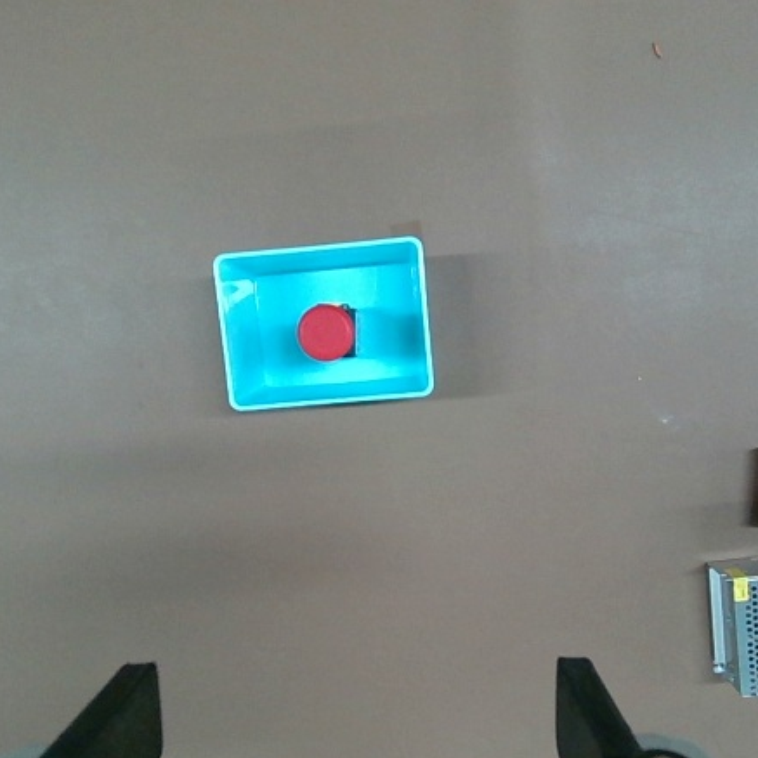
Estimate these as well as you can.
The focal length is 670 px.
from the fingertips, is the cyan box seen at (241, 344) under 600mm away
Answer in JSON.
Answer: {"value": true}
